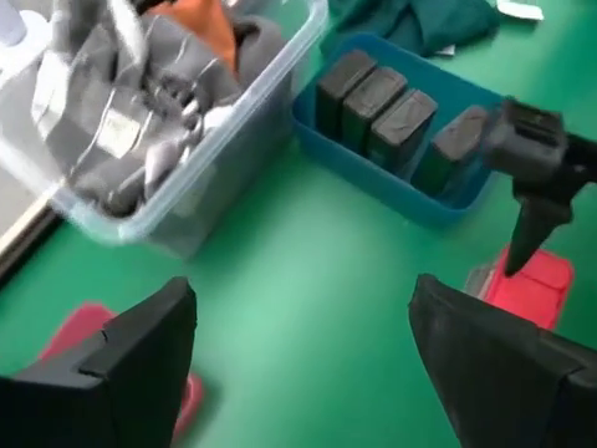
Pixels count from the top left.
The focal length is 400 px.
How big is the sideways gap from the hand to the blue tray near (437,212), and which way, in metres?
Right: 0.139 m.

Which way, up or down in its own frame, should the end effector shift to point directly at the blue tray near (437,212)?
Down.

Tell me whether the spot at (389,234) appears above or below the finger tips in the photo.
Above.

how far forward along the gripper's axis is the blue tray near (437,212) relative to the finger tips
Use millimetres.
238 mm.

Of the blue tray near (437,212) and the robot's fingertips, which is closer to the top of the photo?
The blue tray near (437,212).

